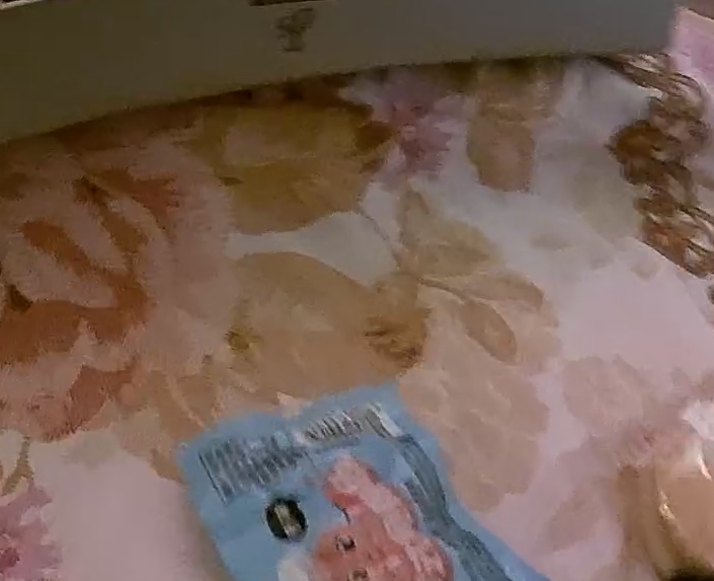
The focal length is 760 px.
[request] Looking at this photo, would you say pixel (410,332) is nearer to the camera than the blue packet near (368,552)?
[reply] No
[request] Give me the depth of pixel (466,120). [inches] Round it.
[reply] Approx. 10 in
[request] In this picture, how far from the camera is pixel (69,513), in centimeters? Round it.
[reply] Approx. 17 cm
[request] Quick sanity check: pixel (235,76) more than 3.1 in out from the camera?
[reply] Yes
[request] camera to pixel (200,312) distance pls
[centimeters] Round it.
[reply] Approx. 22 cm
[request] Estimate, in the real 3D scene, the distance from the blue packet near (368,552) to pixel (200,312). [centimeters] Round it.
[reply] Approx. 9 cm
